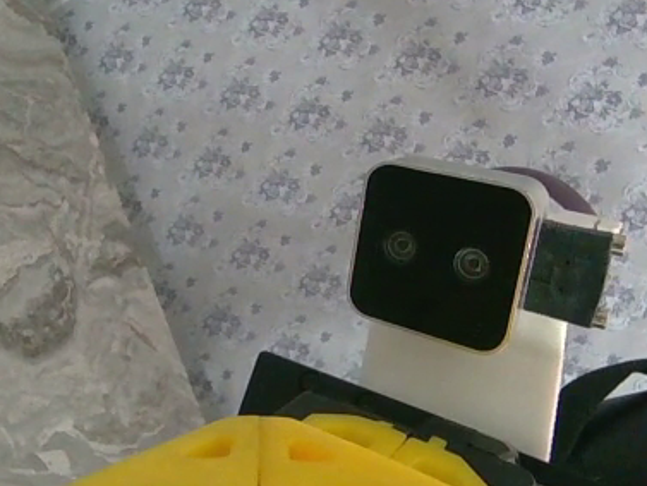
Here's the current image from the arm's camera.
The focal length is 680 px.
Tell which is farther away: the point at column 64, row 227 or the point at column 596, row 230.
The point at column 64, row 227.

Guess how far the point at column 570, row 139 is from the lens. In centimeters, please. Roughly is fine. Write numbers in words.
Sixty-eight centimetres.

Would you say the point at column 169, row 359 sits under 200 centimetres away from the camera?
Yep.

Which of these two is further from the camera: the point at column 550, row 55, the point at column 74, row 394?
The point at column 550, row 55.

What is the depth value of the point at column 320, row 176 (centimeters)? Roughly is fine. Write numbers in words.
Seventy-five centimetres.

I want to know how far the point at column 64, row 227 is from the point at column 169, row 359. In centimeters, please. Roughly is fine. Write numbers in words.
Eighteen centimetres.

Distance, the point at column 596, row 230 to the point at column 74, row 394 (centimeters)? Roughly is fine. Write numbers in words.
Fifty-one centimetres.

